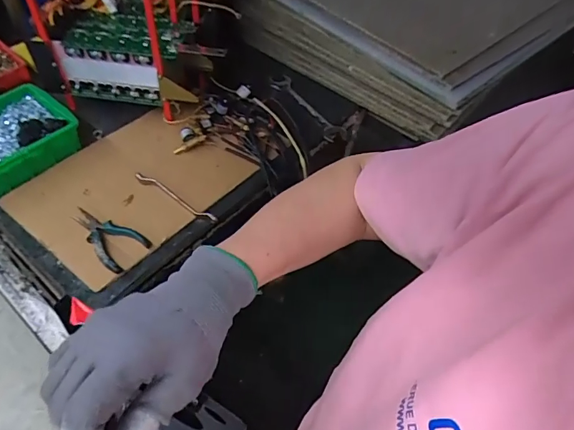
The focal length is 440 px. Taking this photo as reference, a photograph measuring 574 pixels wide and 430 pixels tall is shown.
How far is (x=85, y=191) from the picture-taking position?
30.00 inches

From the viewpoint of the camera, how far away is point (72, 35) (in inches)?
29.53

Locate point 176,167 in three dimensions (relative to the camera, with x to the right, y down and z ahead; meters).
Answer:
(-0.213, -0.092, 0.828)

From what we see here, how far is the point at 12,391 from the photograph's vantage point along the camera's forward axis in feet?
1.876

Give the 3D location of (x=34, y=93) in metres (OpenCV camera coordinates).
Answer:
(-0.475, -0.229, 0.791)

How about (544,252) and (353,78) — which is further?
(353,78)

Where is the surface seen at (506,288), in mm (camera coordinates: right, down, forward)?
(116, 40, 241)

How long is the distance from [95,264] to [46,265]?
7.9 centimetres

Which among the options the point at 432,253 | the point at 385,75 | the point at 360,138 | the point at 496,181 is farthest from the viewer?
the point at 360,138

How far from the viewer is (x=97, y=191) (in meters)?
0.767

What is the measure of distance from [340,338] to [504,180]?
1.217 meters

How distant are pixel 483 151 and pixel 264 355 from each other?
1.204m

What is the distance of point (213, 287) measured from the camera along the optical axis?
272 millimetres

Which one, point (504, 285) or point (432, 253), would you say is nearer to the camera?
point (504, 285)

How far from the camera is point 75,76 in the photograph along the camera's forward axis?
0.807m

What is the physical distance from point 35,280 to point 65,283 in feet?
0.181

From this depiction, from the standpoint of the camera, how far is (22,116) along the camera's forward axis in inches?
31.28

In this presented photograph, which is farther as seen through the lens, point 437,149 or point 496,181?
point 437,149

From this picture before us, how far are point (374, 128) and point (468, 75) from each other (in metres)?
0.214

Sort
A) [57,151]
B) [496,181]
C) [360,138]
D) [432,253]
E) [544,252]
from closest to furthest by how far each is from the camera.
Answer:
[544,252] → [496,181] → [432,253] → [57,151] → [360,138]

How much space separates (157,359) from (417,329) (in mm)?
161

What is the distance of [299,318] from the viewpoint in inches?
54.00

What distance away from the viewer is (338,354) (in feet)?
4.625
